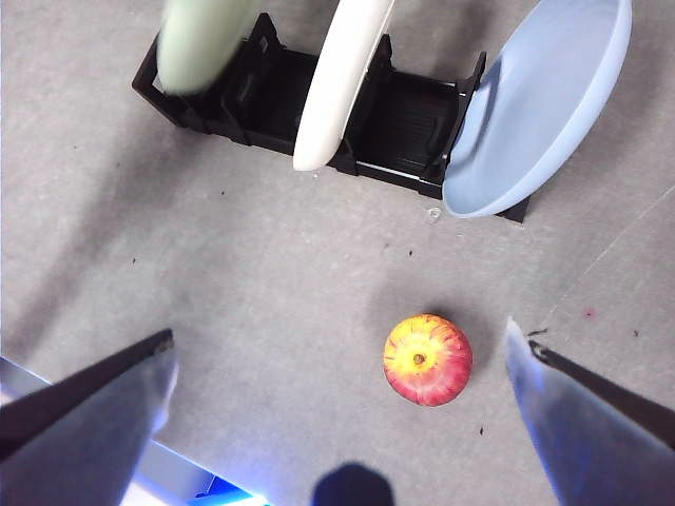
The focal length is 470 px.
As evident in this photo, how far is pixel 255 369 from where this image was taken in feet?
1.50

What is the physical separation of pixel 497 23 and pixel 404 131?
0.493 feet

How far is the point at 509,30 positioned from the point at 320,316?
34.8 cm

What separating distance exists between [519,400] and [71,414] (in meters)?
0.09

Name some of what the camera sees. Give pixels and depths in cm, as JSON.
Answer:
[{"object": "apple", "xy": [427, 358], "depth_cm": 36.3}]

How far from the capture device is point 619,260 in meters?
0.41

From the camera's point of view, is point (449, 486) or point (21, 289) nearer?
point (449, 486)

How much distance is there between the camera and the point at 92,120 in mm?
588

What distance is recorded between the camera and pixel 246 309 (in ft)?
1.55

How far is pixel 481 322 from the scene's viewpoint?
0.42m

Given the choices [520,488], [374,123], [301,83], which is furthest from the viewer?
[301,83]

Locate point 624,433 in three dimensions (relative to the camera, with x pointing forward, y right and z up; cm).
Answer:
(7.2, 4.2, -2.8)

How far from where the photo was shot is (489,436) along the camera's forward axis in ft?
1.28

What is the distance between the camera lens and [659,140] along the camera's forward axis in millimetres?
422

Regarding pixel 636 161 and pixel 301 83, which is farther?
pixel 301 83

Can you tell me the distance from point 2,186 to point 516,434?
2.122 ft

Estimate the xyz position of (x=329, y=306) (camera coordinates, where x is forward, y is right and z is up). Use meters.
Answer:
(0.455, -0.016, -0.053)

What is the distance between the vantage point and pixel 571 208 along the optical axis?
0.43 m
